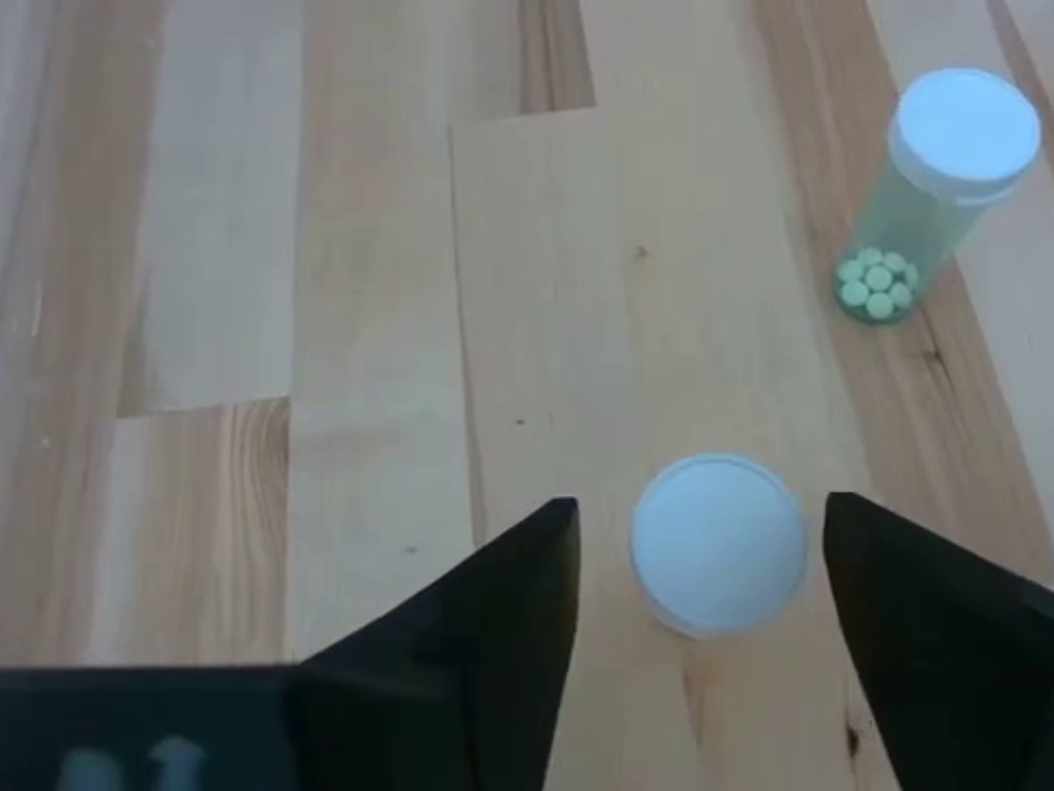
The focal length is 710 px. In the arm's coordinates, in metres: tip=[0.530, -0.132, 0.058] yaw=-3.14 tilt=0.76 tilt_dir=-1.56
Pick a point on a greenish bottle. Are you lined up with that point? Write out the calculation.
Greenish bottle: pixel (938, 179)
Where the gripper would land if lowered vertically: (698, 527)
Gap right in the picture: about 0.046 m
Gap up in the picture: about 0.063 m
Picture right, in the arm's axes = (cos(yaw), sin(yaw)) = (cos(-3.14), sin(-3.14)) = (-1.000, -0.002)
Picture up, in the arm's axes = (-sin(yaw), cos(yaw)) = (0.002, -1.000)
Move = gap right * picture right + gap up * picture up = 0.046 * (-1.000, -0.002) + 0.063 * (0.002, -1.000) = (-0.046, -0.063) m
Goal = tip + move = (0.530, -0.132) + (-0.046, -0.063) = (0.484, -0.195) m
Distance to move = sqrt((-0.046)^2 + (-0.063)^2) = 0.078 m
Lined up (within 0.02 m)? 0.078 >= 0.02, so no
